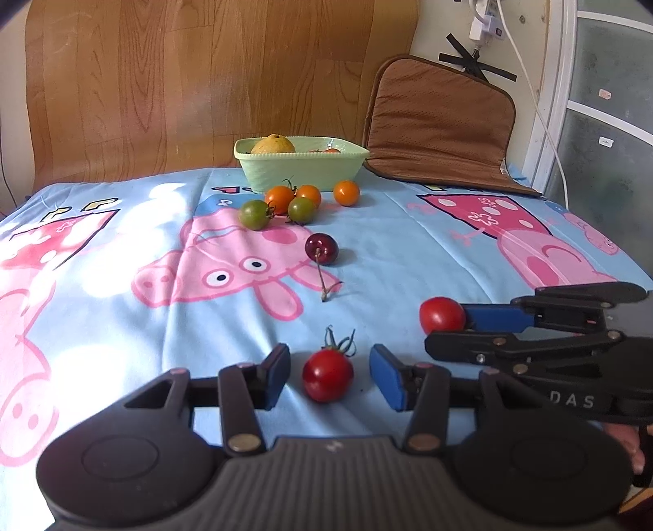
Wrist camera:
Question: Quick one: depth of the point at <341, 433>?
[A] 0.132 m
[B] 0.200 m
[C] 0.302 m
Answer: [A]

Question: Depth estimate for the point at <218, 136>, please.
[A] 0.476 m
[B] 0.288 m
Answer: [A]

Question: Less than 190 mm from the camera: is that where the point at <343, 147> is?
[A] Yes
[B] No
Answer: [B]

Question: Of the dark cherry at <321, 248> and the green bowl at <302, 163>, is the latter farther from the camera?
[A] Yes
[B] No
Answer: [A]

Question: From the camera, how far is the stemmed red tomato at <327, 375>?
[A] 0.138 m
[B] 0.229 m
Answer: [A]

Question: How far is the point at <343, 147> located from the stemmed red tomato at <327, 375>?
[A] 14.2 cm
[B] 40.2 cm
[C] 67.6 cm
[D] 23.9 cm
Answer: [B]

